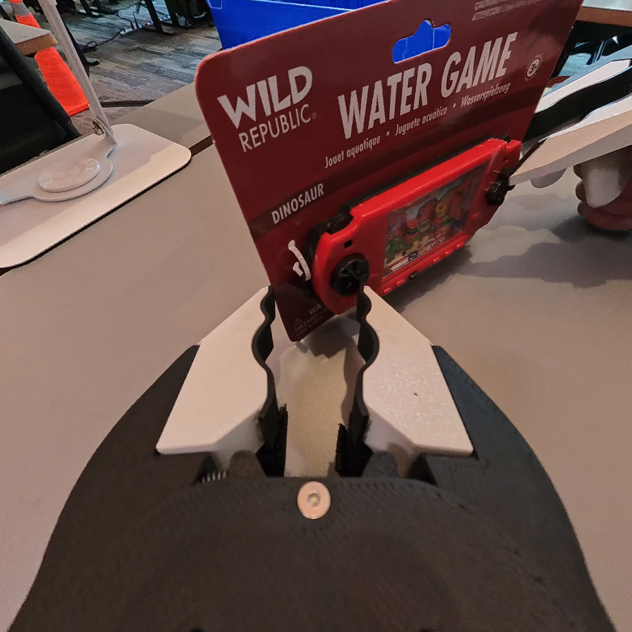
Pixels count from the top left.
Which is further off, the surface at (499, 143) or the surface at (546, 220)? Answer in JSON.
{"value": "surface at (546, 220)"}
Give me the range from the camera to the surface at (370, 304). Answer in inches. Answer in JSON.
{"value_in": 4.6}
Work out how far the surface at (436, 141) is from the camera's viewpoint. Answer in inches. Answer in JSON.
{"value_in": 5.4}
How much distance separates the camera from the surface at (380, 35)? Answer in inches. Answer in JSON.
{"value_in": 3.7}
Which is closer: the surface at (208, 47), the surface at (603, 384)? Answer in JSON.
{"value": "surface at (603, 384)"}
